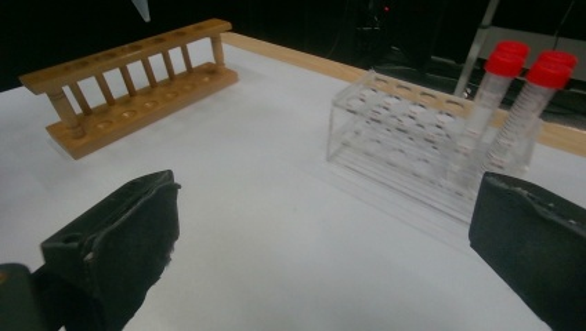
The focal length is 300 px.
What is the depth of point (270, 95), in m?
0.424
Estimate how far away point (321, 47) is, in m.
1.576
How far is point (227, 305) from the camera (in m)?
0.205
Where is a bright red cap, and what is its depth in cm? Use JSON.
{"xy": [547, 75], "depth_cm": 19.0}
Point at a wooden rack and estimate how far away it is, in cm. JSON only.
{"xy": [86, 130], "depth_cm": 33.8}
